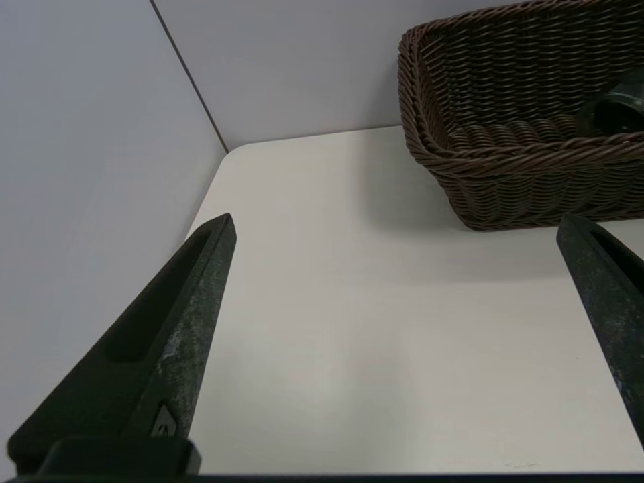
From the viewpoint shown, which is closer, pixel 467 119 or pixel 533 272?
pixel 533 272

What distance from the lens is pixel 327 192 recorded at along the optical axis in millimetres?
416

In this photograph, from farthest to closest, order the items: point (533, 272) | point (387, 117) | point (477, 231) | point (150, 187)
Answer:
point (387, 117) > point (150, 187) > point (477, 231) > point (533, 272)

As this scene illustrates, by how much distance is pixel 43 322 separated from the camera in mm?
284

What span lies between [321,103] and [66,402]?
43.0 cm

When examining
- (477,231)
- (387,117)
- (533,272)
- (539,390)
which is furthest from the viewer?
(387,117)

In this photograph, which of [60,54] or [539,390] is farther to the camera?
[60,54]

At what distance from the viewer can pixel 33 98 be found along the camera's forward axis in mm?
288

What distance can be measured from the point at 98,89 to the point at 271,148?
0.188 m

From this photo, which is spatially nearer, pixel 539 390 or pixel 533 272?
pixel 539 390

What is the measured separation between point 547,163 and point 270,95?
0.313 m

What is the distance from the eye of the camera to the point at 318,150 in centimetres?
46.7

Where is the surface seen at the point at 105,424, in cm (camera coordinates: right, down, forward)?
(-3.1, 2.6, 6.5)

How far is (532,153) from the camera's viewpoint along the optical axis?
9.37 inches

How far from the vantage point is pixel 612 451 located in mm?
215

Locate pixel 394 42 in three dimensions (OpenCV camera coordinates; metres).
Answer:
(0.069, -0.188, 0.401)

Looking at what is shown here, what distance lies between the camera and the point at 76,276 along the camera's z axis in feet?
1.017

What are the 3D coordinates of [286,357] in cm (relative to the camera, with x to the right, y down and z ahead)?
(-2.4, 8.1, 30.8)

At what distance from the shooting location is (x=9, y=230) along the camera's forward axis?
0.269 metres

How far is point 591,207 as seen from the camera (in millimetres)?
298

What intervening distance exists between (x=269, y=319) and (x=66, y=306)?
0.135m

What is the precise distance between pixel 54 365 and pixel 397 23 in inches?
14.92

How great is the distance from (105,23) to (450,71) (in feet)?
0.949
